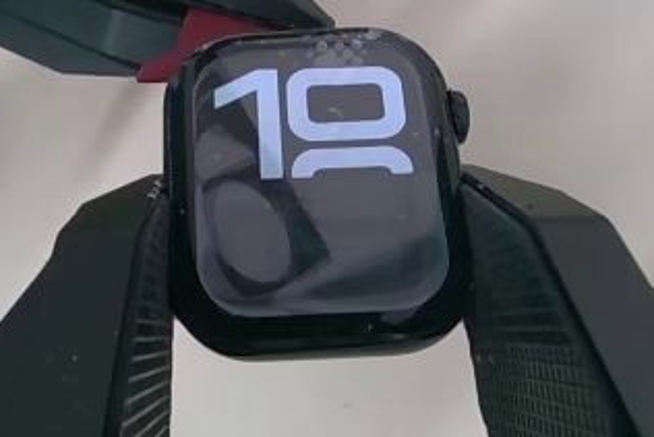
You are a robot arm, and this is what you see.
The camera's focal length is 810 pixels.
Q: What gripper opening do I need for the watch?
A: In reality, the watch is 33 millimetres wide.
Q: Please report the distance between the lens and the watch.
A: From where the picture was taken, the watch is about 93 millimetres away.
